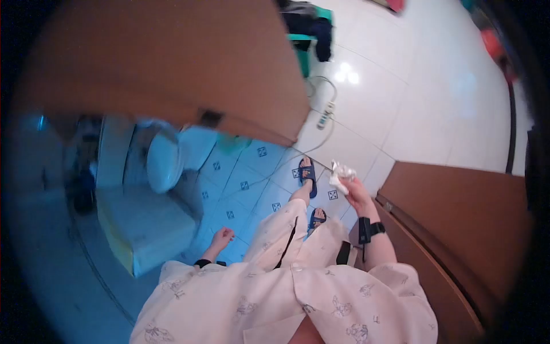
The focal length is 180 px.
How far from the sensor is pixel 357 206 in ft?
1.531

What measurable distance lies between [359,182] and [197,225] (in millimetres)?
1407

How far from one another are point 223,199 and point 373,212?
1176mm

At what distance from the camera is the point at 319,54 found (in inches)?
29.71

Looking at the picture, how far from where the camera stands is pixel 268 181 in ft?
4.185

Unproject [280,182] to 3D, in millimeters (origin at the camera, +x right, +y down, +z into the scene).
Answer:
(71, 86, 1247)

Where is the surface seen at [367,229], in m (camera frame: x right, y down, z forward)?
(0.250, 0.152, 0.384)

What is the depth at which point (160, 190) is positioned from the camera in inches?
52.25

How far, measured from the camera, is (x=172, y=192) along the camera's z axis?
5.004 feet

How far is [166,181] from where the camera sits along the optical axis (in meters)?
1.220

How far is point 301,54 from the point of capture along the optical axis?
0.908 metres

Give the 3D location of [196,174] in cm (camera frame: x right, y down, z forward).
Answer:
(-65.7, 3.3, 146.0)

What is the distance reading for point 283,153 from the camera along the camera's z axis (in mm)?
1218

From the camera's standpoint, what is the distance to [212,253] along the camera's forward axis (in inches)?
19.61

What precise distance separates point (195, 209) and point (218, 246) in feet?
3.562

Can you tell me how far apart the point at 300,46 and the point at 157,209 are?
1877 millimetres
